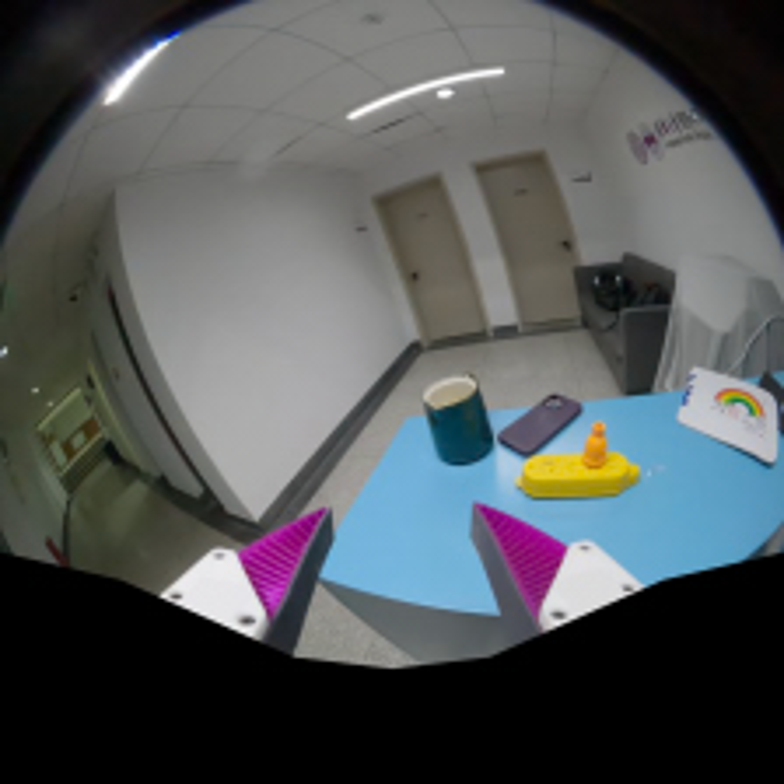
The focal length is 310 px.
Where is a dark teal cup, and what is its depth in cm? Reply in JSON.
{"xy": [460, 421], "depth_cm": 44.8}
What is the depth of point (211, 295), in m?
1.57
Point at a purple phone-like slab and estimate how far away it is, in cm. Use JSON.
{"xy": [540, 425], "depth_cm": 47.9}
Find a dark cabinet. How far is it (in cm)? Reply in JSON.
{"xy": [635, 323], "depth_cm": 127.4}
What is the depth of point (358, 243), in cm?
317.6
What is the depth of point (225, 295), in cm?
167.1
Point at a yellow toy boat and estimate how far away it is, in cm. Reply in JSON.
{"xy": [582, 463], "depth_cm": 34.2}
